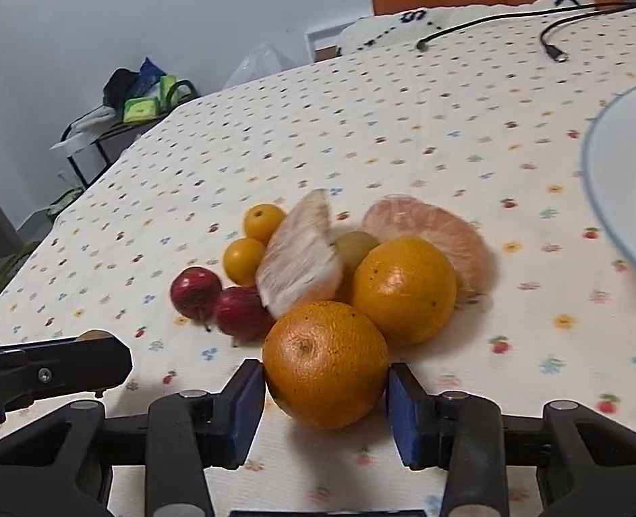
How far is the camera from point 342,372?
13.2 cm

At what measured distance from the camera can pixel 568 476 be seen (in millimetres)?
66

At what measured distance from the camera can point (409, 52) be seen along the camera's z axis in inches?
18.60

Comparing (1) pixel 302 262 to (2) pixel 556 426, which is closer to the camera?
(2) pixel 556 426

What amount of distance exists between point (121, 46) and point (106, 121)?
324 mm

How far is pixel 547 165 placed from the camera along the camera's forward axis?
0.803 feet

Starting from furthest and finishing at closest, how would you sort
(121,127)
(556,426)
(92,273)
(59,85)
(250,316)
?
(59,85) > (121,127) > (92,273) > (250,316) > (556,426)

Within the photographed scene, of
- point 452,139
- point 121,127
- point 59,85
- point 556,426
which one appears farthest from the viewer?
point 59,85

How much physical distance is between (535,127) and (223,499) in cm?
26.0

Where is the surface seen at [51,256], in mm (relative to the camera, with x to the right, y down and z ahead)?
(-220, -1, 375)

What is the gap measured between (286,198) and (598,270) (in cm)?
18.9

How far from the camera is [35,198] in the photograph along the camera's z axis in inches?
99.54

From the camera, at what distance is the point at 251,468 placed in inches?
6.62

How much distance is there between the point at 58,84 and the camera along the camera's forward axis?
2018mm

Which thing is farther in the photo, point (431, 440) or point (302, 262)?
point (302, 262)

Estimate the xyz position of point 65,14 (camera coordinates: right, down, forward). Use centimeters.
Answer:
(-109.2, -104.0, 178.5)

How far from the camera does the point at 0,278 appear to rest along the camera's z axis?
2.326m

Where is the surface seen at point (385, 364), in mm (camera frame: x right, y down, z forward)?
(19, 30, 139)

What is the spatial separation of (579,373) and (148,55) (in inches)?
81.55

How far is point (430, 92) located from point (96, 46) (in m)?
1.973

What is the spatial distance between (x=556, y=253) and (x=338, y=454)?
0.400ft

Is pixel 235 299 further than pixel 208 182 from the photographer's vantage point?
No

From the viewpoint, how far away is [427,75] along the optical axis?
0.404 m
